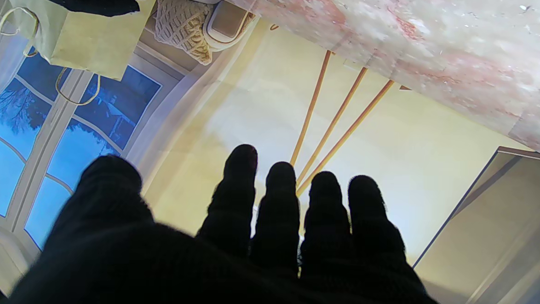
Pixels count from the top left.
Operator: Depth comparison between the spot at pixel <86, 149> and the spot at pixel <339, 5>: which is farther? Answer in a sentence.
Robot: Out of the spot at pixel <86, 149> and the spot at pixel <339, 5>, the one further from the camera is the spot at pixel <86, 149>.
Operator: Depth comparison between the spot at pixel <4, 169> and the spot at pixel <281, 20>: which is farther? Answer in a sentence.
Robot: Out of the spot at pixel <4, 169> and the spot at pixel <281, 20>, the one further from the camera is the spot at pixel <4, 169>.
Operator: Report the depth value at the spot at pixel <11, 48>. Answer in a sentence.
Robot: From where the picture was taken, the spot at pixel <11, 48> is about 716 millimeters away.
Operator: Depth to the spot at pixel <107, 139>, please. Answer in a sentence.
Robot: The estimated depth of the spot at pixel <107, 139> from the camera is 679 millimeters.
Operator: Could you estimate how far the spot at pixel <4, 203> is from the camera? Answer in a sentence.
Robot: The distance from the camera to the spot at pixel <4, 203> is 694 millimeters.
